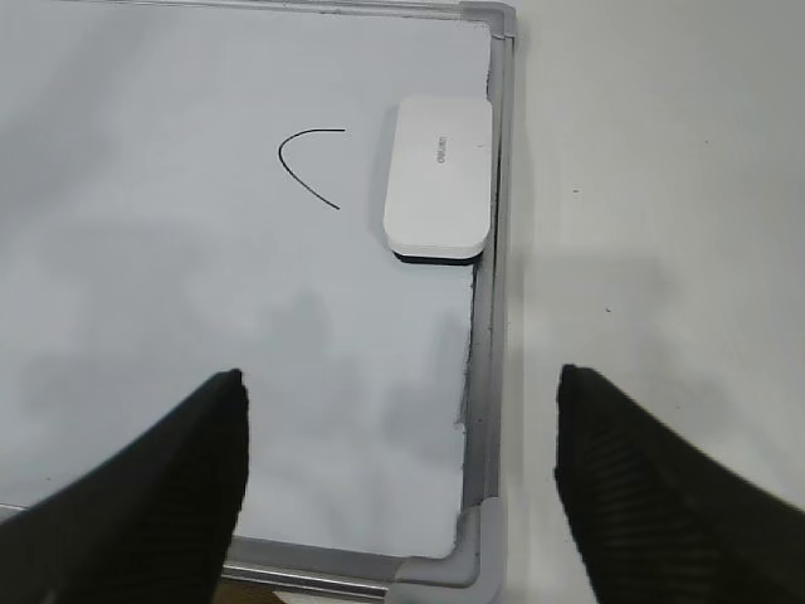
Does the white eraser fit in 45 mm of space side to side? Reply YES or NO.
NO
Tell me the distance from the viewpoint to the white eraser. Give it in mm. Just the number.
348
